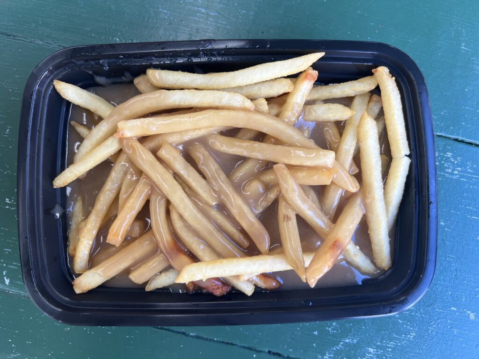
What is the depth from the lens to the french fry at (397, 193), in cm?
20.4
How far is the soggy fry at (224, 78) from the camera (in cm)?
19.9
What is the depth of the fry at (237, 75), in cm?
19.9
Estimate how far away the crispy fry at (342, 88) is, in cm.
20.5
